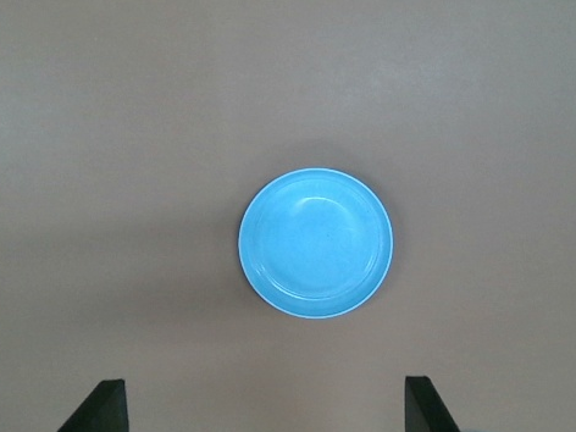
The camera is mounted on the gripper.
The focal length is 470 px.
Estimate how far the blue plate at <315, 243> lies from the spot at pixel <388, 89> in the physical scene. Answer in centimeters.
21.8cm.

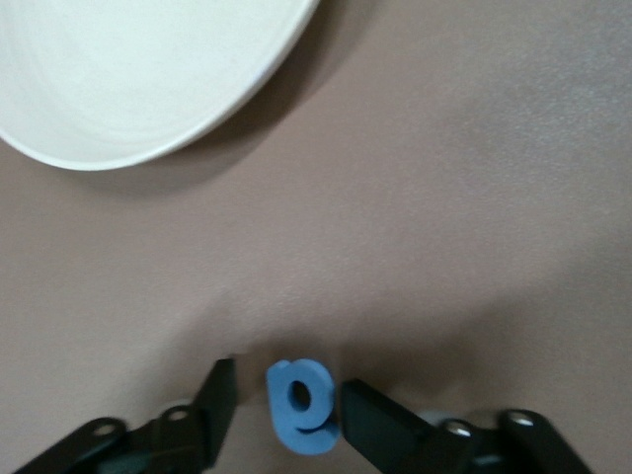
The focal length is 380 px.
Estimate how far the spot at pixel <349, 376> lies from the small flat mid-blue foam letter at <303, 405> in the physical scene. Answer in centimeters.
2.0cm.

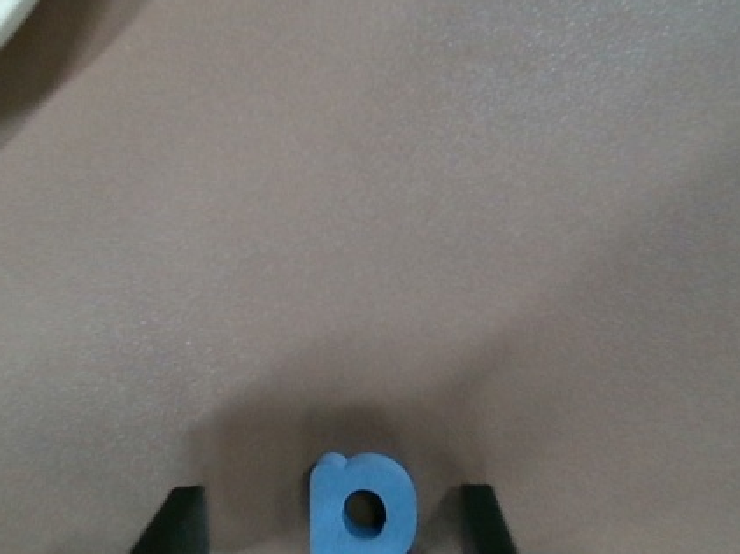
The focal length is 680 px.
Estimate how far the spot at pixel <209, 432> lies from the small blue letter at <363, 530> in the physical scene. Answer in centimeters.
4.2cm.

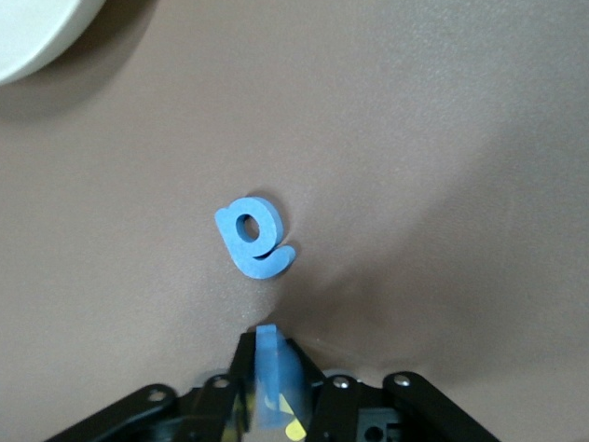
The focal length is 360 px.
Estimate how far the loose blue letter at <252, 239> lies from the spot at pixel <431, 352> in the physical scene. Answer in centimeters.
8.1cm.

